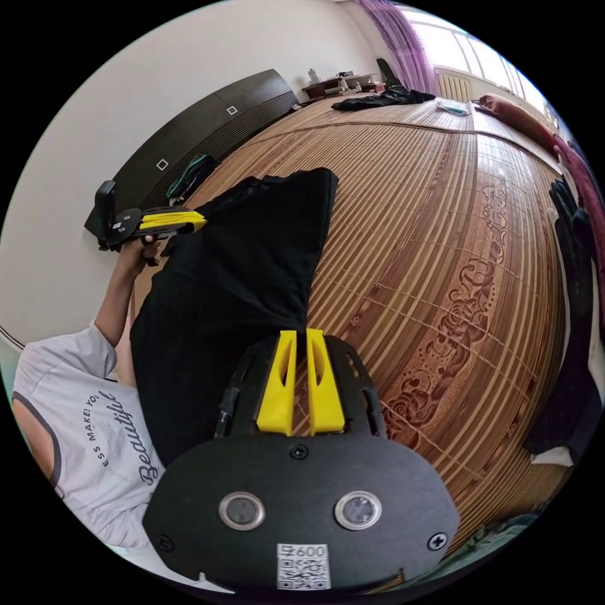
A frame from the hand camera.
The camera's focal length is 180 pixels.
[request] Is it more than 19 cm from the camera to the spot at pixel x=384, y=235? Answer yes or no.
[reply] yes
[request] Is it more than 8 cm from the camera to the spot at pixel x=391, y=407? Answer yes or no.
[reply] yes
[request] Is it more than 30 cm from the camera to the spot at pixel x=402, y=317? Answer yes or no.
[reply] no
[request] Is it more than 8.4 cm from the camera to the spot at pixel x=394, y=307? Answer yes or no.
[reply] yes
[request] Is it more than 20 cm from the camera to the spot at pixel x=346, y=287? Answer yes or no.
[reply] yes
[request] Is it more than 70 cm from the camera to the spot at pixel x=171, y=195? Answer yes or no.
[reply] yes
